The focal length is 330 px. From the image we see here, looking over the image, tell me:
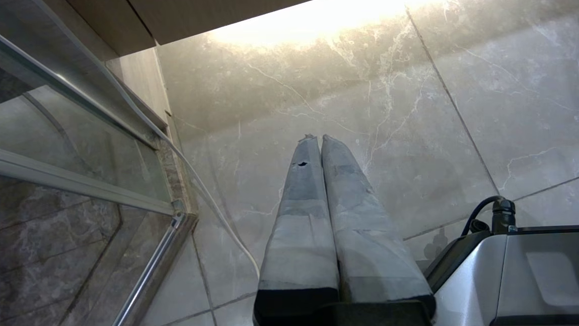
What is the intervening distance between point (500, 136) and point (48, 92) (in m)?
0.75

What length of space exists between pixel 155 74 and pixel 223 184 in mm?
261

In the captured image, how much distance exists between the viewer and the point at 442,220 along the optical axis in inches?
24.26

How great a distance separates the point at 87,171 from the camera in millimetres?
354

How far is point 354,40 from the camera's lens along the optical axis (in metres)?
0.72

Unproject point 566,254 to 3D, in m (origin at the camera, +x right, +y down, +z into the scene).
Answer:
(0.310, 0.103, 0.364)

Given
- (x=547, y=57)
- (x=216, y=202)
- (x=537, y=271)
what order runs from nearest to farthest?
(x=537, y=271) → (x=216, y=202) → (x=547, y=57)

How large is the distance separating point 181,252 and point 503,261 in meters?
0.50

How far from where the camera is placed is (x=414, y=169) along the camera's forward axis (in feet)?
2.11

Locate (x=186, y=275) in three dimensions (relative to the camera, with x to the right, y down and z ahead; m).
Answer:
(-0.186, 0.202, 0.582)

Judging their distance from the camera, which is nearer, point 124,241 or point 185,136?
point 124,241

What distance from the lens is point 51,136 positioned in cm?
31.9

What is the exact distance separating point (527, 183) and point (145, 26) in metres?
0.72

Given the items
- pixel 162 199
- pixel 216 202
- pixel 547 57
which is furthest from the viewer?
pixel 547 57

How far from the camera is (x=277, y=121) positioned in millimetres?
670

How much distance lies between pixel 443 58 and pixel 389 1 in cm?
18.0

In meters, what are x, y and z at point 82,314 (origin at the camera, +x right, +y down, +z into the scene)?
(-0.346, 0.253, 0.540)

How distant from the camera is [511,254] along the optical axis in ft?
1.21

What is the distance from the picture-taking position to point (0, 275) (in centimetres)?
56.0

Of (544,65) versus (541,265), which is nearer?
(541,265)

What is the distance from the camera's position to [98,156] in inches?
15.54

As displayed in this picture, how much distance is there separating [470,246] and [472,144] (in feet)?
1.11

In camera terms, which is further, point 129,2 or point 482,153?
point 482,153
